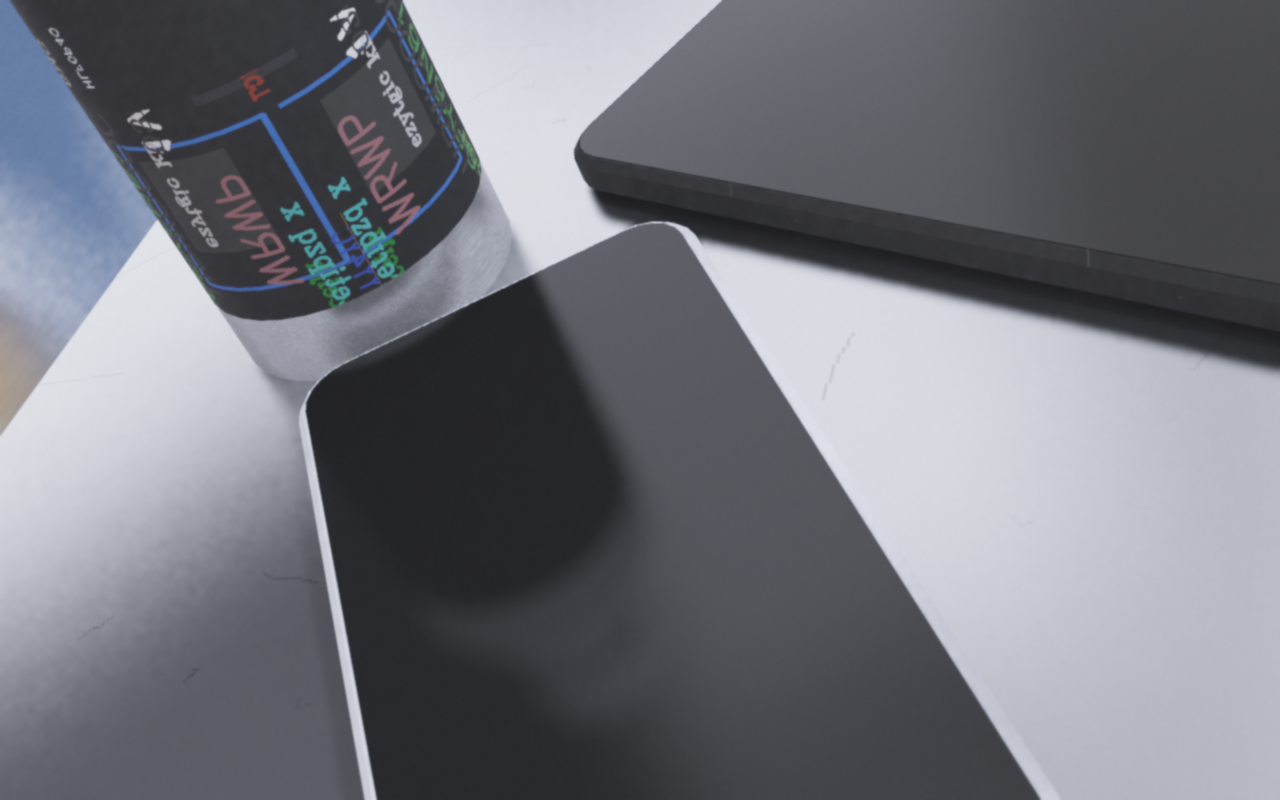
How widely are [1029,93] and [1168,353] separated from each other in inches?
2.43

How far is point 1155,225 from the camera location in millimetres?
216

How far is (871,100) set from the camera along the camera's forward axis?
0.870 ft

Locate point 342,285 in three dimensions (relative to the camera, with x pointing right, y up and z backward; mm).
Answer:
(-51, 20, -260)

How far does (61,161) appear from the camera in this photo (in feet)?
6.75

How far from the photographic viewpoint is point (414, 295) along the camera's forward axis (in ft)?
0.87

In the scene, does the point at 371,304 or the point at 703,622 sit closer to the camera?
the point at 703,622

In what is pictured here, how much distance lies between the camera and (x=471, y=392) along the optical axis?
0.795 feet

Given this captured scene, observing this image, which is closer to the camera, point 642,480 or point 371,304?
point 642,480

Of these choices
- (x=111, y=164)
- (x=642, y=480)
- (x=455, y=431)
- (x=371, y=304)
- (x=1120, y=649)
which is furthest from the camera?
(x=111, y=164)

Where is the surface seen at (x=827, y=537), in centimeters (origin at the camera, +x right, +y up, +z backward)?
(2.4, -1.8, -19.4)

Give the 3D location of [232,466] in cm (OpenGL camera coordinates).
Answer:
(-7.2, -1.2, -26.4)

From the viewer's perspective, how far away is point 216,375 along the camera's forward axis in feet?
0.94

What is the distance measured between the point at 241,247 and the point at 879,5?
5.06 inches

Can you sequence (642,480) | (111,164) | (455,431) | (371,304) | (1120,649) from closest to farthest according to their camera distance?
(1120,649) → (642,480) → (455,431) → (371,304) → (111,164)

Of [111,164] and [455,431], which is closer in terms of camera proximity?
[455,431]

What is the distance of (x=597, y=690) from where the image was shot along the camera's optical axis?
0.616 ft

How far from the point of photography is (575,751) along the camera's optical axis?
182 mm

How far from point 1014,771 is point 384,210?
0.15 meters

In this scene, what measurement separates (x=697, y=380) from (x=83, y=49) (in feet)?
0.35

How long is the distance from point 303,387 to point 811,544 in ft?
0.39

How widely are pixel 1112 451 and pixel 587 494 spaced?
72mm

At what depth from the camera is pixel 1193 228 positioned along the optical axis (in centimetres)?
21.3
